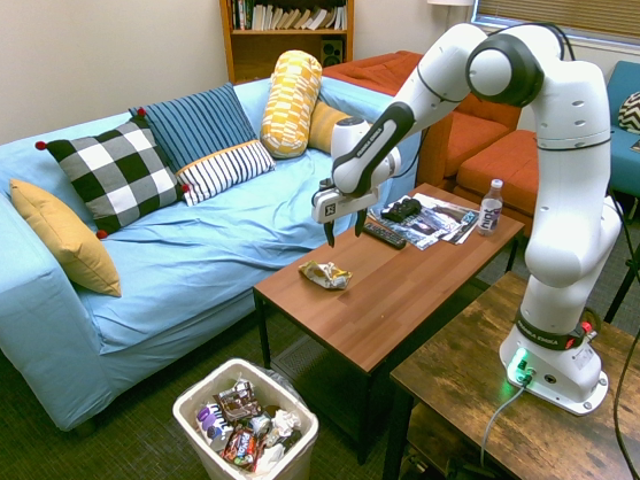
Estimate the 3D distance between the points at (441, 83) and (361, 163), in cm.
22.6
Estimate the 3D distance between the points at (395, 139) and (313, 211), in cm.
34.6
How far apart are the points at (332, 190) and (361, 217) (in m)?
0.144
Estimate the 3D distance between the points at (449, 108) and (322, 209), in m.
0.410
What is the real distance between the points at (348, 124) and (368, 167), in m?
0.157
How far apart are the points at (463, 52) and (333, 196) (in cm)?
47.9
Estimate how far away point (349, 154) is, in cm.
95.5
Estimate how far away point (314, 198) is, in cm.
111.7
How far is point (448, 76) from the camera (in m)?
0.798
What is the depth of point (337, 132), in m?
1.054
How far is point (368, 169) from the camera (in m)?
0.941
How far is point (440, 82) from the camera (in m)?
0.810
